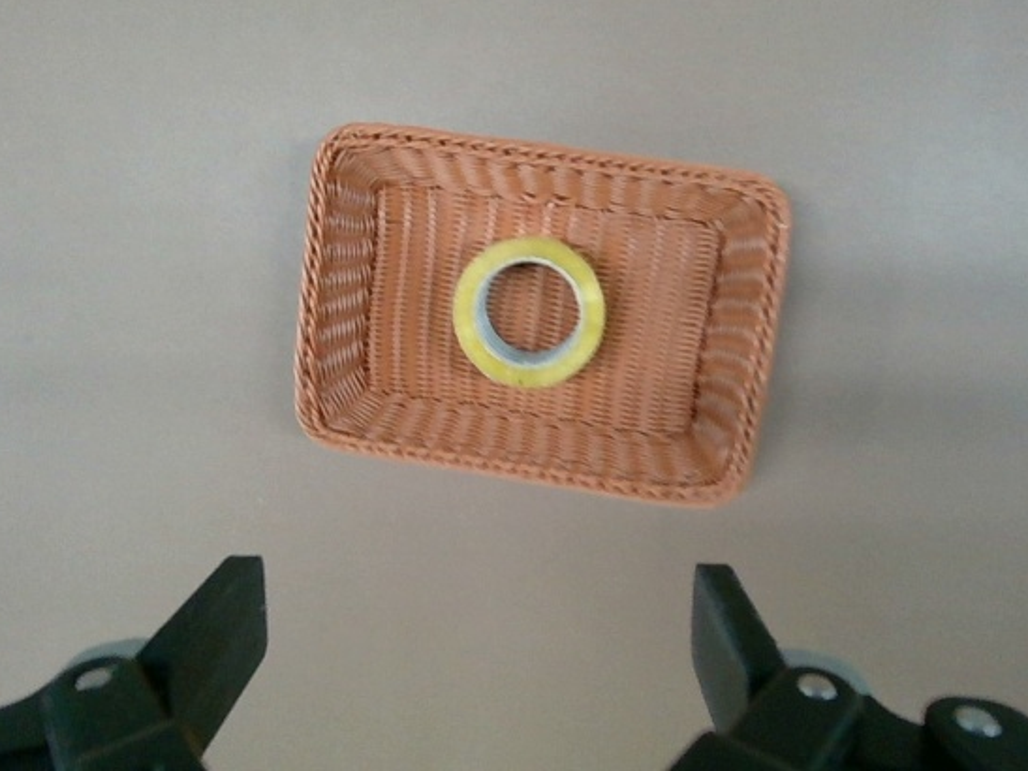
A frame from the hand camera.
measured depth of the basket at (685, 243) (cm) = 56.9
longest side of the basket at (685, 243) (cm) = 34.3
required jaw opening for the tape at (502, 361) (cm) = 11.1
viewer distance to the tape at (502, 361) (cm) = 54.6
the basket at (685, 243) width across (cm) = 24.3
